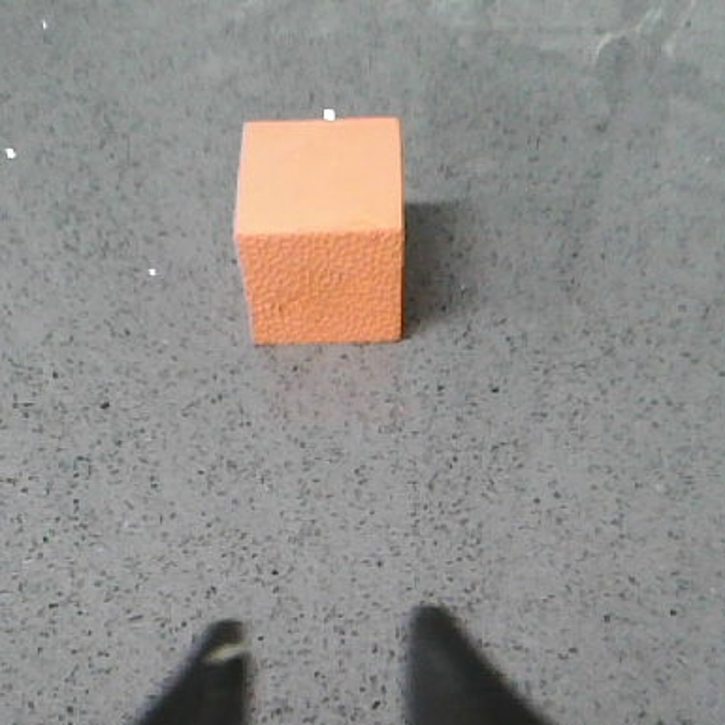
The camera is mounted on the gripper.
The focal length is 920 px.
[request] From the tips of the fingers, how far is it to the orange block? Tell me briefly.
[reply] I'd put it at 8.9 inches.
